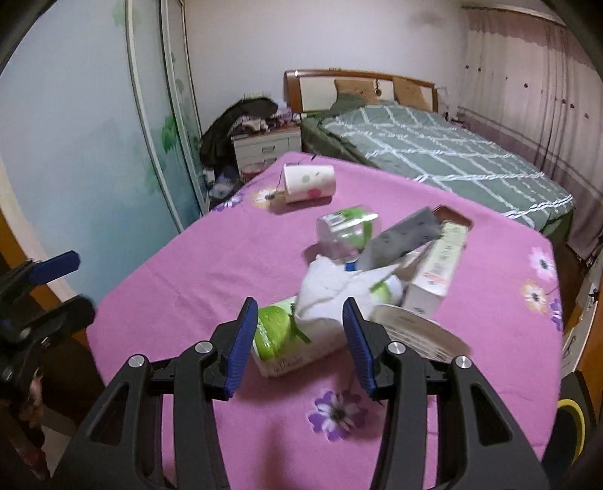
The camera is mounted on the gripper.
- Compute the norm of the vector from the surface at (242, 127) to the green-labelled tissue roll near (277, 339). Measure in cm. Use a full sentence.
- The direct distance between the surface at (242, 127) and the green-labelled tissue roll near (277, 339) works out to 190.3 cm.
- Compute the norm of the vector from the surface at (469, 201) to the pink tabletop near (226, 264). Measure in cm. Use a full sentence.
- The direct distance between the surface at (469, 201) and the pink tabletop near (226, 264) works out to 43.1 cm.
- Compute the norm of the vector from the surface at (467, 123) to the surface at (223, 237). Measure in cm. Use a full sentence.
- The direct distance between the surface at (467, 123) and the surface at (223, 237) works out to 354.8 cm.
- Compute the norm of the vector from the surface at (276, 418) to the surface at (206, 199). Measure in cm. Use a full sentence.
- The direct distance between the surface at (276, 418) and the surface at (206, 199) works out to 191.4 cm.
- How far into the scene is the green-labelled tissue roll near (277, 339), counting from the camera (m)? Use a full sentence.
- From the viewpoint of this photo, the green-labelled tissue roll near (277, 339) is 0.158 m away.
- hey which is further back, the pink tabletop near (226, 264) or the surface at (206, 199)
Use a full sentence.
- Of the pink tabletop near (226, 264) and the surface at (206, 199), the more distant from the viewpoint is the surface at (206, 199).
